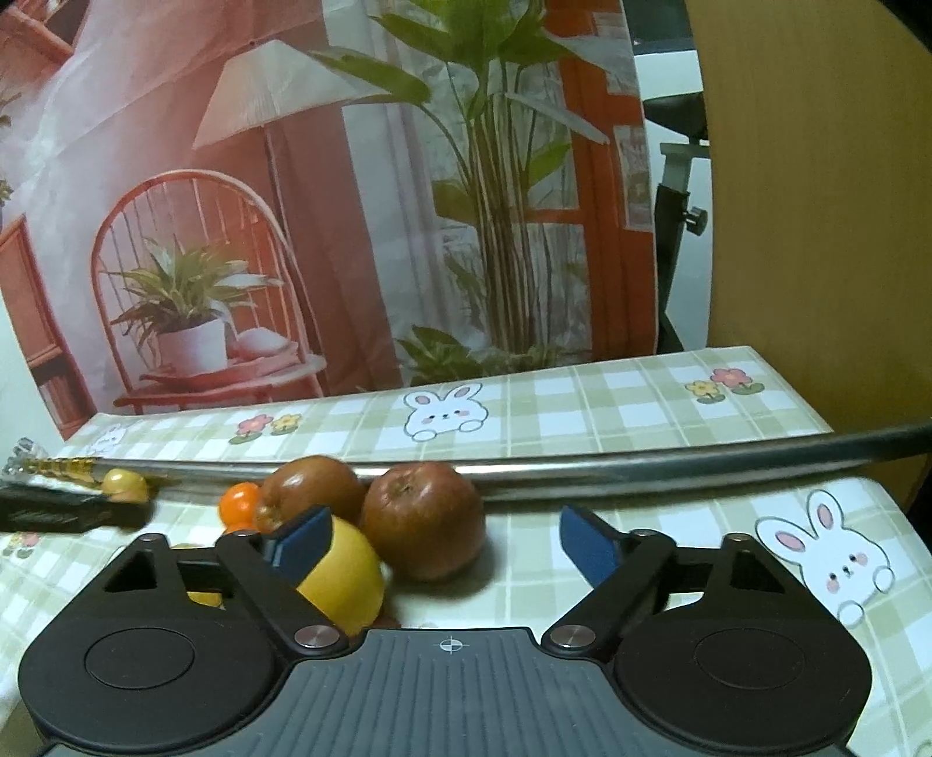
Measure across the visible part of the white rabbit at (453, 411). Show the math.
Physical size ≈ 6.7 cm
Edges: (408, 417), (485, 407)
Size in the image = √((485 - 408)² + (417 - 407)²) = 78 px
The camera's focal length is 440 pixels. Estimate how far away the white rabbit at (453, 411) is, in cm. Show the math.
Depth = focal length × physical size / size in the image = 440 × 6.7 / 78 = 37.8 cm
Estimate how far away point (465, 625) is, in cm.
20.2
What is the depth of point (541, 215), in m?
0.520
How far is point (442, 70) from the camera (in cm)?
42.5
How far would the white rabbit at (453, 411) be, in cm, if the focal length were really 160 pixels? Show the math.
Depth = focal length × physical size / size in the image = 160 × 6.7 / 78 = 13.7 cm
